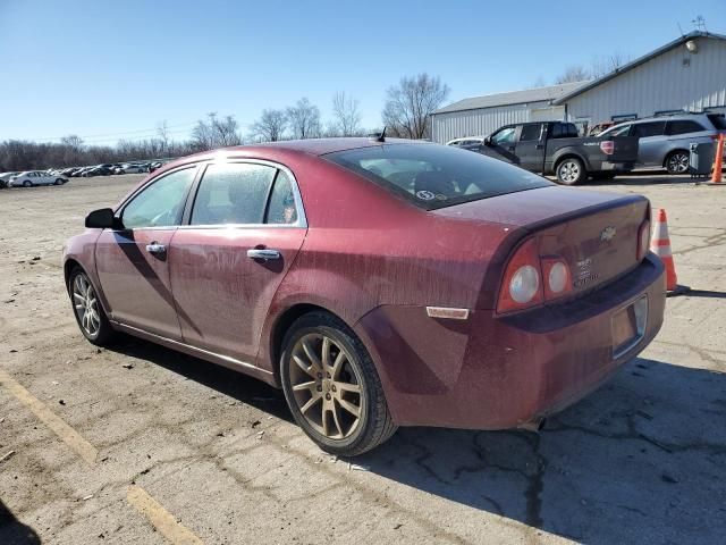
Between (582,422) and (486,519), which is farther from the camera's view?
(582,422)

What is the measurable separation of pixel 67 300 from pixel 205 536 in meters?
5.39

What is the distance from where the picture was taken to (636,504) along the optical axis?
2.48 meters

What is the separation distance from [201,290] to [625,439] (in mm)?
2493

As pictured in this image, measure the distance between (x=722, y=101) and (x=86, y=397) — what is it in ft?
103

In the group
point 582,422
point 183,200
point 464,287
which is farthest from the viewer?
point 183,200

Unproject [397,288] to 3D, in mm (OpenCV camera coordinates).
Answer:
(148, 70, 2518)

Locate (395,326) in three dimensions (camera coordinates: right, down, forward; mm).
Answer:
(139, 231, 2525)

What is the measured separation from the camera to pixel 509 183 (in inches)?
130

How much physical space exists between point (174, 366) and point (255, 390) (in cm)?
92

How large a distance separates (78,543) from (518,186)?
2745 mm

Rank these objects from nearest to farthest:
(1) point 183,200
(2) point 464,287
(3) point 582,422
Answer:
(2) point 464,287 < (3) point 582,422 < (1) point 183,200

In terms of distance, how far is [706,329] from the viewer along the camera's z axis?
442 cm

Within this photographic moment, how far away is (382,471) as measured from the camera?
9.52ft

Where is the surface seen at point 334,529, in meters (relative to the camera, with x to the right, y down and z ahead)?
(-0.12, 1.08, 2.47)

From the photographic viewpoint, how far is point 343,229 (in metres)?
2.81

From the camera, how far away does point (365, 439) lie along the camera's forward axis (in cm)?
282

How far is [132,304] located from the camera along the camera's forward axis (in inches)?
169

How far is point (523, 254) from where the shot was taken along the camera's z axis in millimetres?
2338

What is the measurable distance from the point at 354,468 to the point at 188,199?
2000 mm

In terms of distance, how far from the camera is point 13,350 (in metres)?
5.17

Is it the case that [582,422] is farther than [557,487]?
Yes

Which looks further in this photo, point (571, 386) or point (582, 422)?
point (582, 422)
